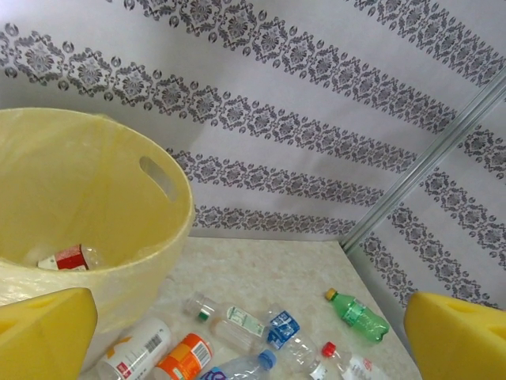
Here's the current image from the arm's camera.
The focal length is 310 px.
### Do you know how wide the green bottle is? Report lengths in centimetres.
6.0

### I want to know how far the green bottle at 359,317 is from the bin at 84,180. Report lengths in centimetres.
66.5

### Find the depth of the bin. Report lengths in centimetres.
48.8

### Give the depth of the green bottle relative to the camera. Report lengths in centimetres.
74.3

